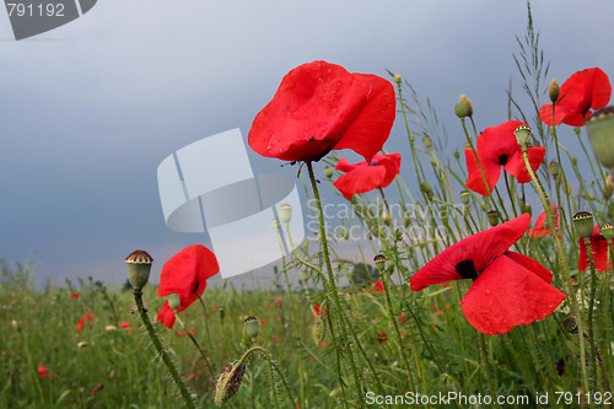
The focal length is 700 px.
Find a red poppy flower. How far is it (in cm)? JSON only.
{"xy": [495, 279], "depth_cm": 33.7}
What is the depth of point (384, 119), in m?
0.344
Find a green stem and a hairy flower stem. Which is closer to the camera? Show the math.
Green stem: pixel (333, 285), depth ≈ 30.6 cm
Hairy flower stem: pixel (561, 264), depth ≈ 35.3 cm
Comparison: 30.6 < 35.3
Answer: green stem
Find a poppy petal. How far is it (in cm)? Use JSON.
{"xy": [470, 253], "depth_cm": 34.3}
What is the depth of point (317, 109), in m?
0.342
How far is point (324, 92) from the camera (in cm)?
34.2
